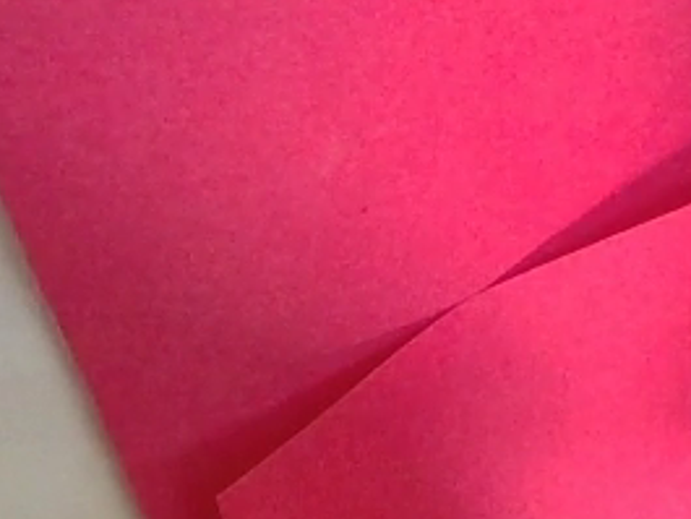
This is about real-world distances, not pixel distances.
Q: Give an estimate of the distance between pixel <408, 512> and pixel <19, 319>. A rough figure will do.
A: Estimated: 0.03 m.
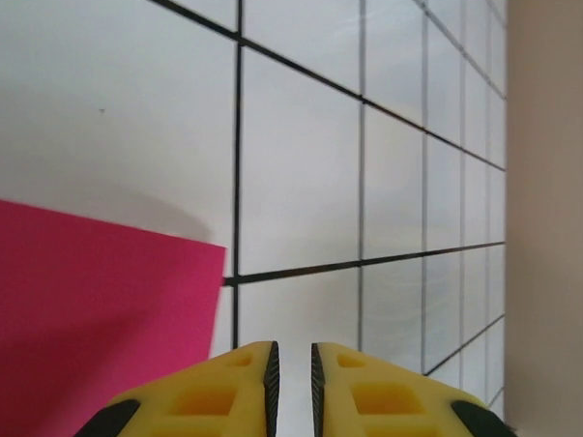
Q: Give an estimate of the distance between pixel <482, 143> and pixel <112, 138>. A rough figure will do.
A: Estimated: 0.43 m.
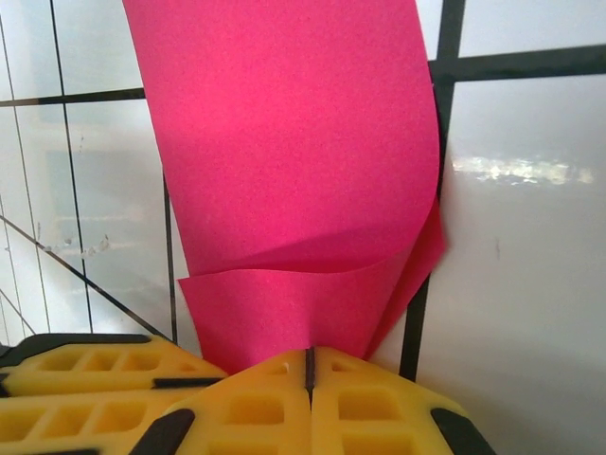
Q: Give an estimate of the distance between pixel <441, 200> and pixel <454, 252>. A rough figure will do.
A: Estimated: 0.01 m.
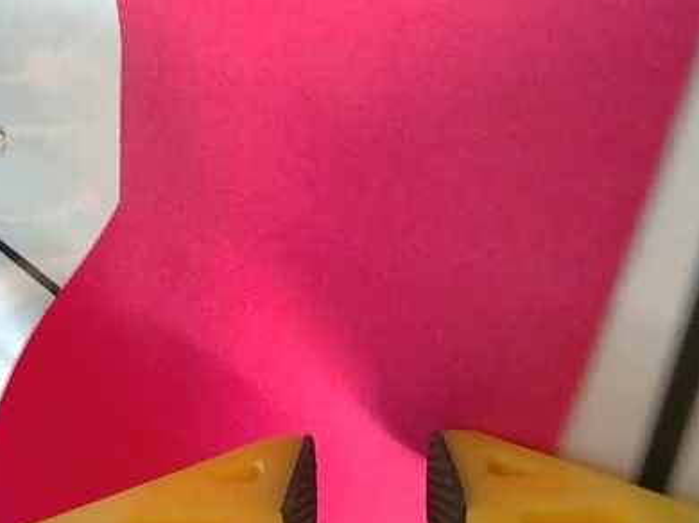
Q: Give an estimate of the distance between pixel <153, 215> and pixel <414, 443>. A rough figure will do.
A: Estimated: 0.06 m.
